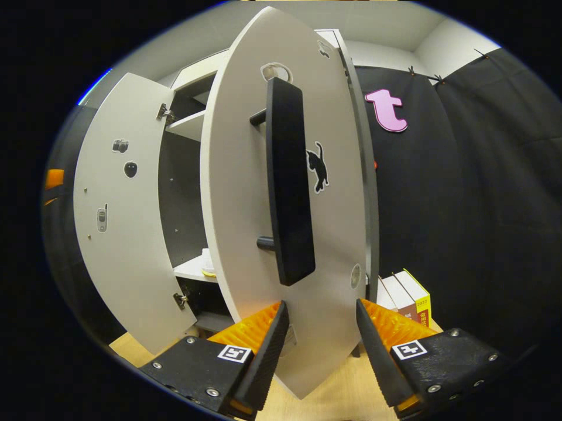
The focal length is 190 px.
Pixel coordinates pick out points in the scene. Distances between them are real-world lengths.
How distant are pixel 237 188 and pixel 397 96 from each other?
1.047 m

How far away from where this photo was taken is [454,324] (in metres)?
0.493

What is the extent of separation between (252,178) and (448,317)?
1.200 metres

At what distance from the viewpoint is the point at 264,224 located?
13.7cm

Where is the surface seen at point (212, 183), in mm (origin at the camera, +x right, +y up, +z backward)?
(-42, 18, -108)

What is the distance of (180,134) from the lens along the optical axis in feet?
1.604

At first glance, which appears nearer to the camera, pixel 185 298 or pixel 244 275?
pixel 244 275

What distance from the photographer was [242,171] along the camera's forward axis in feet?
0.408

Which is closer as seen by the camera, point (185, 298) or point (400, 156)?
point (185, 298)

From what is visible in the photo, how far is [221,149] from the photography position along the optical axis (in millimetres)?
112

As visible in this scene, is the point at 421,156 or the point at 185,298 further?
the point at 421,156

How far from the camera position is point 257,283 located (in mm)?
128

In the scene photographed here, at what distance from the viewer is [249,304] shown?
11.9 cm

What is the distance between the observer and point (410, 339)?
2.26 inches

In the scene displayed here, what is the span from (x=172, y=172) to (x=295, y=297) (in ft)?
1.728

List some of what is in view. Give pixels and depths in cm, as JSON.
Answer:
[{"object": "white shoe", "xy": [207, 261], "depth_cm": 37.9}]

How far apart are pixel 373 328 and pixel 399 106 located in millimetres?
1037

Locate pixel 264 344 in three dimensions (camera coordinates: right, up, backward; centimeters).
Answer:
(-1.4, -8.3, -7.8)
